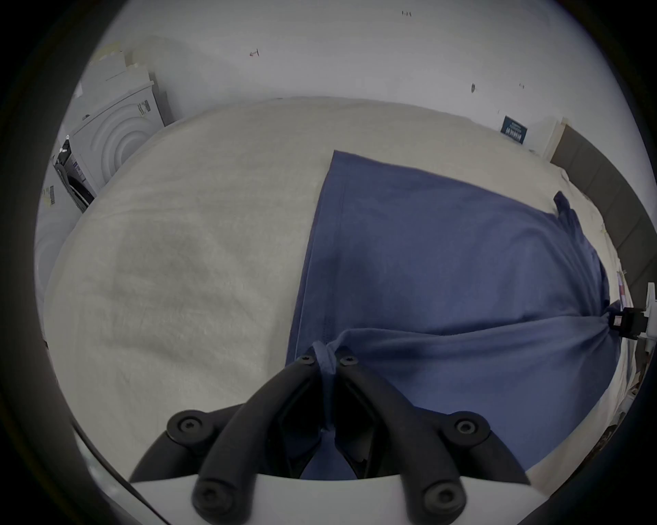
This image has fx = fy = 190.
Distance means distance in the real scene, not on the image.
what is distance between point (x=170, y=276) and point (x=313, y=184)
Approximately 6.8 inches.
Find the distance between point (x=436, y=226) and the camera.
It's roughly 6.4 inches from the lens.
Which one is closer to the lens, point (x=170, y=276) or point (x=330, y=147), in this image?
Point (x=170, y=276), by the look of it.
Depth to point (x=313, y=184), please.
It's roughly 7.8 inches from the lens.
Find the depth of point (x=294, y=98).
Around 22.6 inches.
Which is the closer of the two, point (x=309, y=118) or point (x=306, y=244)?
That would be point (x=306, y=244).
how far apart point (x=294, y=98) and point (x=306, y=244)
I'd say 30.2 inches.
How far are point (x=309, y=118) and point (x=436, y=226) from each other?
Around 14.7 inches, point to point.
